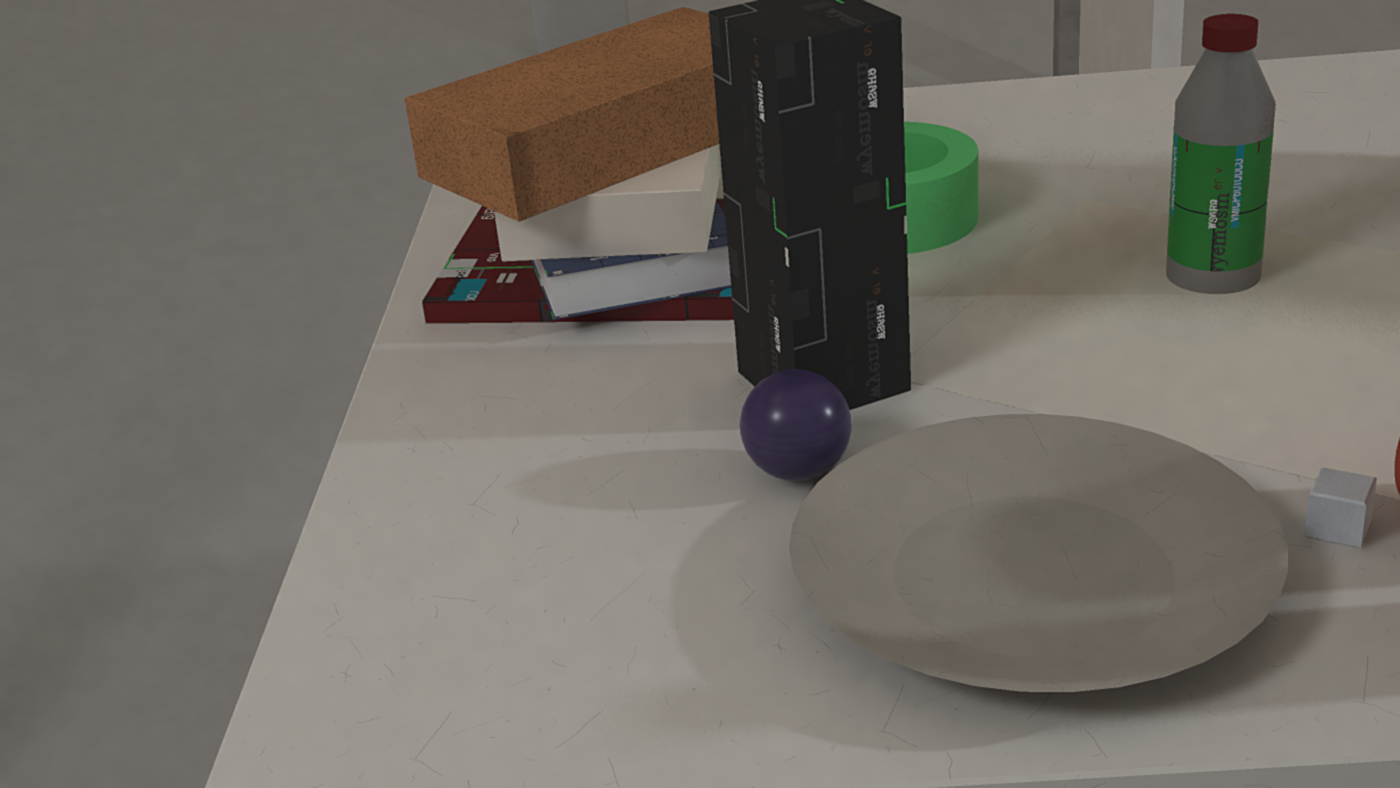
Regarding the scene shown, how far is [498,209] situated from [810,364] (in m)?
0.216

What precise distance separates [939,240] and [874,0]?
344.4 cm

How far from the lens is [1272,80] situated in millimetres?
1317

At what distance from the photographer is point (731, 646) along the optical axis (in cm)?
75.4

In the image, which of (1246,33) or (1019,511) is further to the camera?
(1246,33)

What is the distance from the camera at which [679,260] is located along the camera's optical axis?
1024 mm

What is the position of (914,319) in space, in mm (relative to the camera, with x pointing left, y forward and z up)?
(-128, 1015, 45)

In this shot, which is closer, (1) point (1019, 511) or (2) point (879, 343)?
(1) point (1019, 511)

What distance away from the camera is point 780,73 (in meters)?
0.821

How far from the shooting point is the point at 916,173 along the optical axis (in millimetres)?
1088

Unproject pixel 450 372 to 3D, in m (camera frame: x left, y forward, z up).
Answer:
(0.148, 1.006, 0.013)

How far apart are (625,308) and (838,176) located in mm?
223

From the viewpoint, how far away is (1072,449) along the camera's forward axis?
84.4 cm

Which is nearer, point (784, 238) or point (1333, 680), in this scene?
point (1333, 680)

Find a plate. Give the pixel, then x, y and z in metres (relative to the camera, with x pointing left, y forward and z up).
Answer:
(1039, 553), at (-0.158, 0.789, -0.074)

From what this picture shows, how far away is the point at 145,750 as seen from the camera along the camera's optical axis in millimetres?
2010

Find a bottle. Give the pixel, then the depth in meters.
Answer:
[1221, 163], 0.971 meters

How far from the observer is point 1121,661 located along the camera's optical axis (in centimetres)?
70.6

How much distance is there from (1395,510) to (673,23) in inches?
21.66
